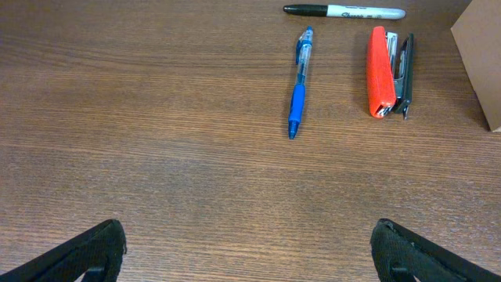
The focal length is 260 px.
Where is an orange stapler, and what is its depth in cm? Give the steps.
Pixel: (390, 88)
Edges: (366, 72), (411, 73)
Apparent size = sqrt((411 - 366)^2 + (73 - 72)^2) = 45 px
Actual size ≈ 4.0 cm
Distance = focal length * actual size / apparent size = 260 * 4.0 / 45 = 23.1 cm
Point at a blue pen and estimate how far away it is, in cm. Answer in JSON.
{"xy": [303, 47], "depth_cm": 26.7}
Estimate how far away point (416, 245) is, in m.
0.072
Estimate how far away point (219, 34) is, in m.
0.296
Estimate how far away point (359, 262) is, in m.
0.180
